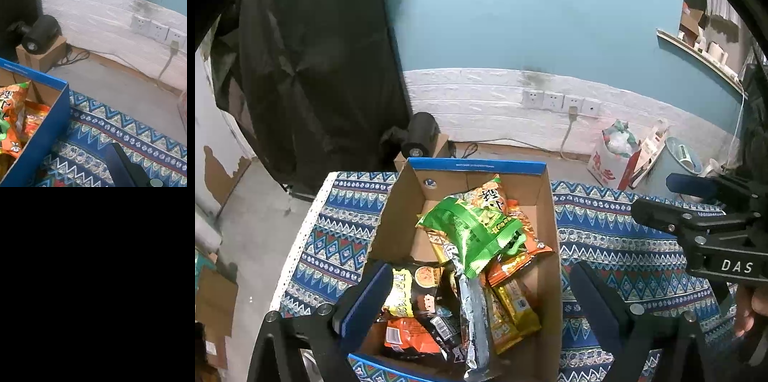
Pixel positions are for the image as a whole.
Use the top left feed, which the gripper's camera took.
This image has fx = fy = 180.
excess range of the surface at (167,92) relative to the surface at (46,152): 61.9cm
the small carton @ (43,58) depth (from camera): 88.6cm
real distance the small carton @ (43,58) to the surface at (167,92): 66.8cm
the surface at (172,113) distance from the surface at (90,89): 43.5cm
farther from viewpoint the surface at (90,89) vs the surface at (60,144): the surface at (90,89)
the surface at (91,61) compared to the surface at (172,113), nearer: the surface at (172,113)
depth reading for the surface at (43,59): 89.2cm
line length the surface at (60,144) to the surface at (91,61): 74.9cm
